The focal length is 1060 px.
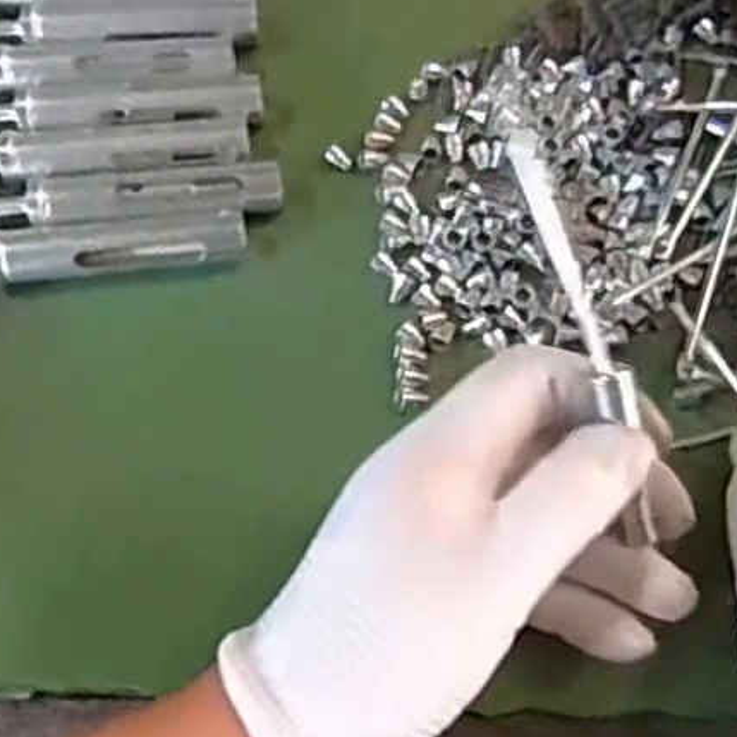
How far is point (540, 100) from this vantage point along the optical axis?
1.257ft

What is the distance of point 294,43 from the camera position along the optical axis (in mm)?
397

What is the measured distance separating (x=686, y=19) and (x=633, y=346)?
0.134 m

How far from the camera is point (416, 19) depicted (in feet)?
1.310

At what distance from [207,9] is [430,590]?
24.2cm

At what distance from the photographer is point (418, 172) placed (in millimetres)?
378

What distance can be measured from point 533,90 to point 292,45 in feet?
0.301

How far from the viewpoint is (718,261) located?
35.5cm

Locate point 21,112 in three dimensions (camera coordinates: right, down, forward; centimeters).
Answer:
(-12.5, -9.2, 37.8)

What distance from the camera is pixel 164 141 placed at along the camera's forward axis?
37.4 cm

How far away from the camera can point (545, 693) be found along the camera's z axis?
31.7cm

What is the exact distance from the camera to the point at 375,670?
249mm

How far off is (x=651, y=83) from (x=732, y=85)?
0.099 ft

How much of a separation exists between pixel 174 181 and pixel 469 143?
0.349 feet

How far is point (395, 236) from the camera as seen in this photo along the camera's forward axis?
0.367m

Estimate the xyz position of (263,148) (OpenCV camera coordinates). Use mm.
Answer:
(-39, -81, 387)

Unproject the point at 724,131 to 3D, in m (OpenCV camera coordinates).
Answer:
(0.126, -0.085, 0.375)
